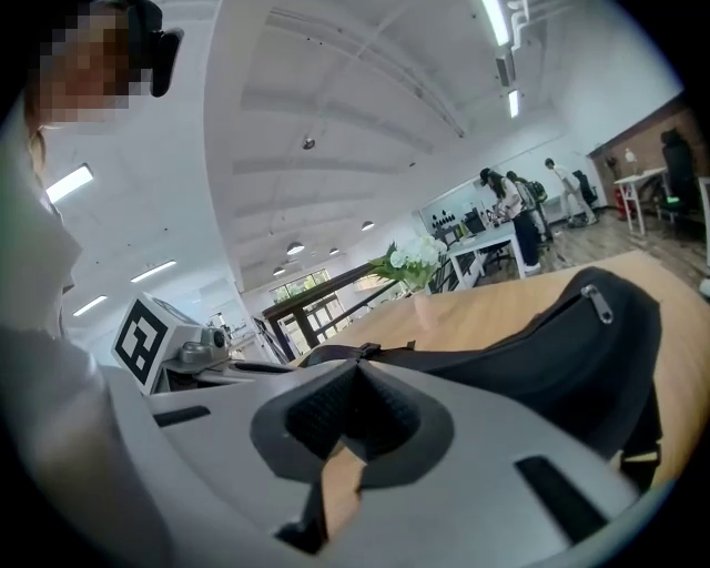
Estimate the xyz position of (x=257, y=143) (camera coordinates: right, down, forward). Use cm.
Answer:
(-173.0, -237.6, 218.9)

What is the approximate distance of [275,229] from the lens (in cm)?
506.3

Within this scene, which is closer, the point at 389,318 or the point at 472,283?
the point at 389,318

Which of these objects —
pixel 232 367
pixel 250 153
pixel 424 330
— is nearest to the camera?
pixel 232 367

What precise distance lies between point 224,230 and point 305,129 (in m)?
2.302

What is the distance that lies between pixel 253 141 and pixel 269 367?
355.3 cm

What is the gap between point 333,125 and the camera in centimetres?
249.2

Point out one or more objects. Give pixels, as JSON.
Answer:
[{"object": "bag", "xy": [555, 356]}]

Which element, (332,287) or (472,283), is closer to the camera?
(332,287)

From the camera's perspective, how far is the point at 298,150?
2.809m

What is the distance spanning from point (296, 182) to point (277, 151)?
1.168 meters

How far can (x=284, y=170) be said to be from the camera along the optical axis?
10.396ft

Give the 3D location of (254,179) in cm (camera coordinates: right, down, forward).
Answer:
(-221.4, -217.3, 297.5)

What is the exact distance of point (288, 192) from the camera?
3978 millimetres

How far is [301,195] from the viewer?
171.71 inches

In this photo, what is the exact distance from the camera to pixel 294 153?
9.327 feet

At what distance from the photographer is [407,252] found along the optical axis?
16.07 inches

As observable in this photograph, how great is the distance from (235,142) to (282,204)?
2369 millimetres
